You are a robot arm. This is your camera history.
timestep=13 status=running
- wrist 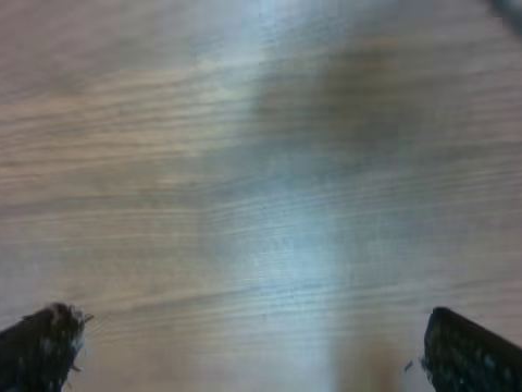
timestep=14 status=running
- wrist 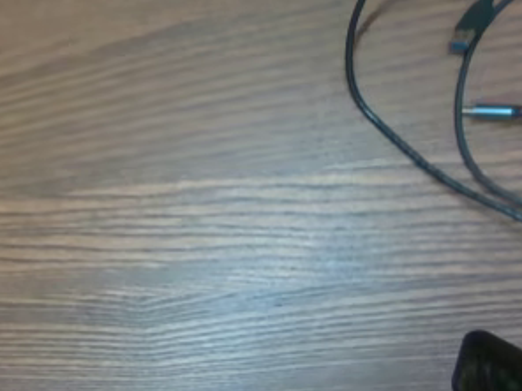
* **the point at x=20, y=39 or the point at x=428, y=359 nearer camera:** the point at x=428, y=359
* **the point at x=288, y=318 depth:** 352 millimetres
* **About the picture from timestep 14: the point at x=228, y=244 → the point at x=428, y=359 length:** 129 millimetres
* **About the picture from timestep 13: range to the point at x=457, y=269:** 233 millimetres
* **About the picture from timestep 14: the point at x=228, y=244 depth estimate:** 364 millimetres
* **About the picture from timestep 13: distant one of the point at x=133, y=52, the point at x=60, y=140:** the point at x=60, y=140
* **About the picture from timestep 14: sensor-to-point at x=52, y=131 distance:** 391 millimetres
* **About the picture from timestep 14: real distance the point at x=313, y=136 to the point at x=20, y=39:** 234 millimetres
